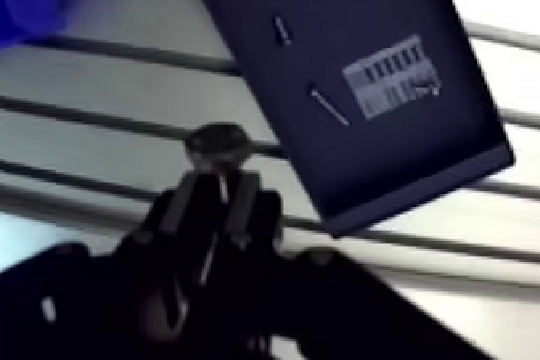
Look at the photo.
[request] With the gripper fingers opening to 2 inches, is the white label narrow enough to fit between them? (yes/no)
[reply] yes
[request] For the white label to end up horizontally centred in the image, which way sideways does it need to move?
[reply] left
